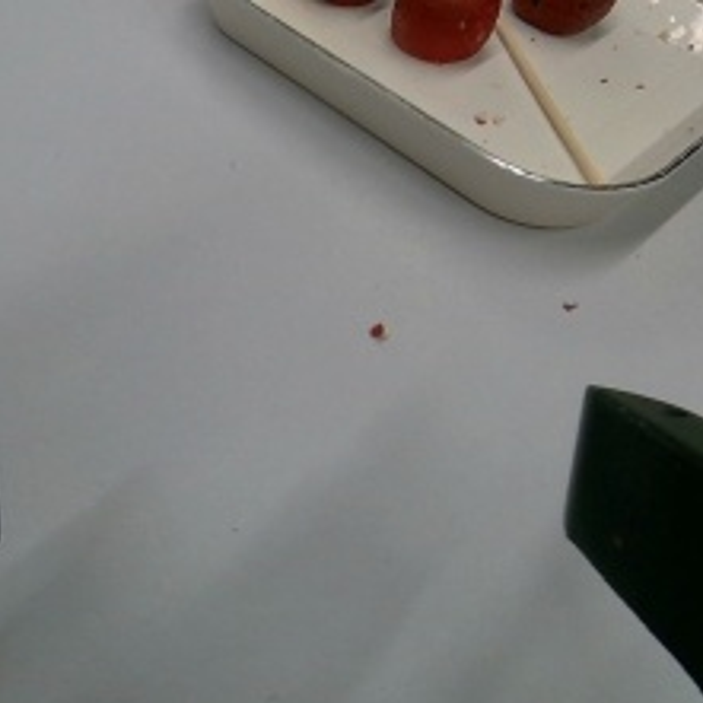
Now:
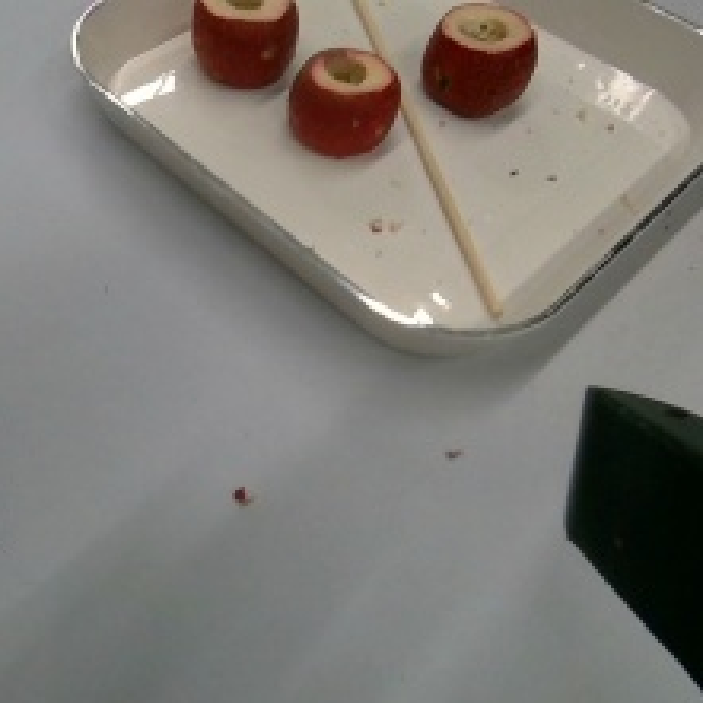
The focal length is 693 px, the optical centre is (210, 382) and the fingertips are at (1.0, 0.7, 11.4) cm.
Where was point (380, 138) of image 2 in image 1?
[479, 46]
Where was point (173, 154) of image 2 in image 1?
[293, 40]
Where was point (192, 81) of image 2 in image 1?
[297, 2]
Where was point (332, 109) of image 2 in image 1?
[441, 9]
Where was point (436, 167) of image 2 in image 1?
[532, 73]
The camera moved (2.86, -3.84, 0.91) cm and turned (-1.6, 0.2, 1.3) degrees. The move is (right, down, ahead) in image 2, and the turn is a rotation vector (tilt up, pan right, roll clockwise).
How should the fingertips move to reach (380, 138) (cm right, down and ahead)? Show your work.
Match in image 1: (479, 46)
Lens distortion: small
Without the rotation = (479, 46) rotated by (1.6, -0.2, -1.3) degrees = (472, 16)
Disparity in y = 16 - 138 = -122 px
Pixels from centre = 16 - 382 = -366 px
Depth = (focal length · move down - pixels from centre · move ahead) / disparity = (693 · (-3.84) - (-366) · 0.91) / (-122) = (-2661.12 - (-333.06)) / (-122) = -2328.06 / (-122) = 19.1 cm
Right of the camera = (x - centre x) · depth / focal length = (380 - 210) · 19.1 / 693 = 4.7 cm
Down from the camera = (y - centre y) · depth / focal length = (138 - 382) · 19.1 / 693 = -6.7 cm
Offset = (right, down, depth) - fingertips = (4.7, -6.7, 19.1) - (1.0, 0.7, 11.4) = (3.7, -7.4, 7.7) cm
Would closing now pinch that exact spot? no
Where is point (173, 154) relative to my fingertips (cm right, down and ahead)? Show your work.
Match in image 1: (293, 40)
Lens distortion: small
Without the rotation = (293, 40) rotated by (1.6, -0.2, -1.3) degrees = (284, 14)
Disparity in y = 14 - 154 = -140 px
Pixels from centre = 14 - 382 = -368 px
Depth = (focal length · move down - pixels from centre · move ahead) / disparity = (693 · (-3.84) - (-368) · 0.91) / (-140) = (-2661.12 - (-334.88)) / (-140) = -2326.24 / (-140) = 16.6 cm
Right of the camera = (x - centre x) · depth / focal length = (173 - 210) · 16.6 / 693 = -0.9 cm
Down from the camera = (y - centre y) · depth / focal length = (154 - 382) · 16.6 / 693 = -5.5 cm
Offset = (right, down, depth) - fingertips = (-0.9, -5.5, 16.6) - (1.0, 0.7, 11.4) = (-1.9, -6.2, 5.2) cm
Would closing now pinch that exact spot? no
